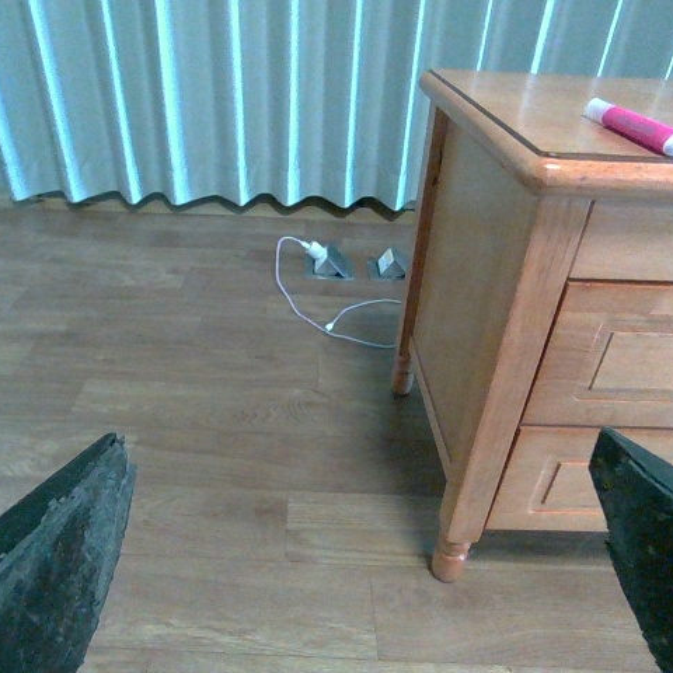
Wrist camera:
Operator question: is the taller light-wood drawer at (634, 241) to the gripper's left in this view? no
How far in front of the end effector tip, along its axis, is the taller light-wood drawer at (634, 241), in cm? A rough figure will do. Leave out the unit. 32
